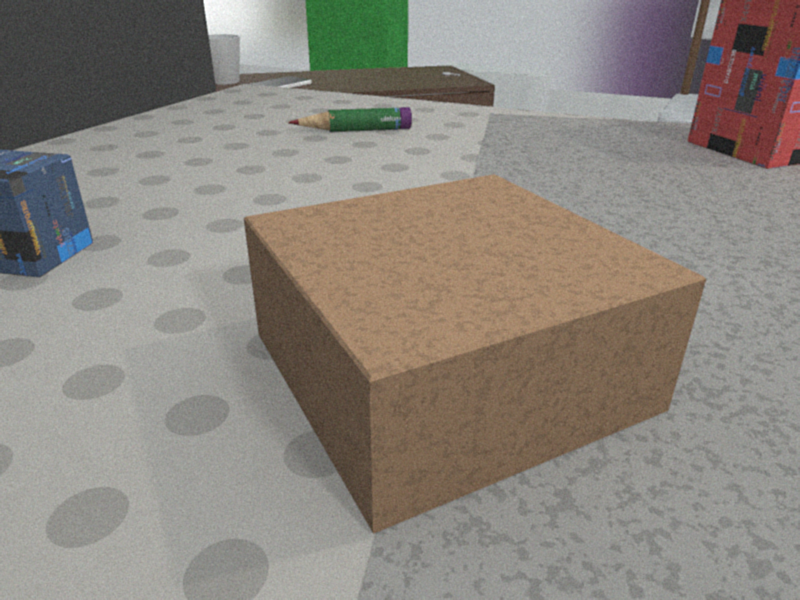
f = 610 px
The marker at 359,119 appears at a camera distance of 48.3 centimeters.
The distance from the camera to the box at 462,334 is 14.2 centimeters.
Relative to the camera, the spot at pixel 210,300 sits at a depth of 25.3 centimeters.
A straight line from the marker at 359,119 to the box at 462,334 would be 37.6 centimeters long.
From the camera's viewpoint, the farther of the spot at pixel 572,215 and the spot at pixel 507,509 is the spot at pixel 572,215.
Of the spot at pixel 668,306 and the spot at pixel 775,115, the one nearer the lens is the spot at pixel 668,306.
